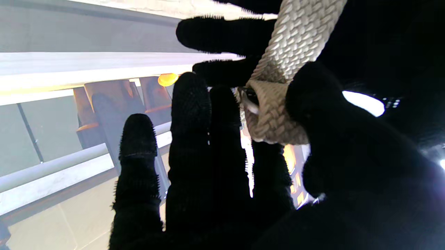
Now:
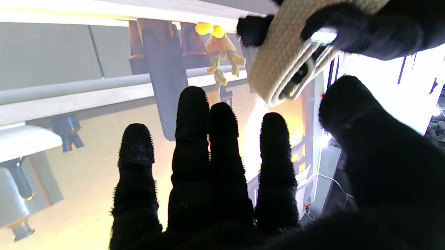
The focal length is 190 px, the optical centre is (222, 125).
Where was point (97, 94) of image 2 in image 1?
[34, 184]
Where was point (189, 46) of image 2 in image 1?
[152, 101]
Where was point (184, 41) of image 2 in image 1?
[146, 98]
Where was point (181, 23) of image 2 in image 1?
[140, 78]
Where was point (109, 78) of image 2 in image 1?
[51, 161]
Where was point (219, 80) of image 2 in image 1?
hidden
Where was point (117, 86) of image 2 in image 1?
[63, 167]
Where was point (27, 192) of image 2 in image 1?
out of view
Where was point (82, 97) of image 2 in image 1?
[12, 194]
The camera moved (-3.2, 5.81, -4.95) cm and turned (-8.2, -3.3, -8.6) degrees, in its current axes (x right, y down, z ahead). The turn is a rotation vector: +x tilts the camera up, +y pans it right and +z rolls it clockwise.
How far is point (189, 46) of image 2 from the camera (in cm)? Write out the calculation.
Match in image 1: (152, 101)
Lens distortion: small
With the camera's turn undone = (152, 101) rotated by (8.2, 3.3, 8.6) degrees = (169, 64)
Disparity in x = 169 - 189 = -20 px
Pixels from centre = 169 - 222 = -53 px
Depth = (focal length × move right - pixels from centre × move ahead) / disparity = (190 × (-3.2) - (-53) × (-4.95)) / (-20) = (-608 - 262.35) / (-20) = -870.35 / (-20) = 43.5 cm
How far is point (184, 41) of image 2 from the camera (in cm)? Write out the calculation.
Match in image 1: (146, 98)
Lens distortion: small
With the camera's turn undone = (146, 98) rotated by (8.2, 3.3, 8.6) degrees = (163, 60)
Disparity in x = 163 - 184 = -21 px
Pixels from centre = 163 - 222 = -59 px
Depth = (focal length × move right - pixels from centre × move ahead) / disparity = (190 × (-3.2) - (-59) × (-4.95)) / (-21) = (-608 - 292.05) / (-21) = -900.05 / (-21) = 42.9 cm
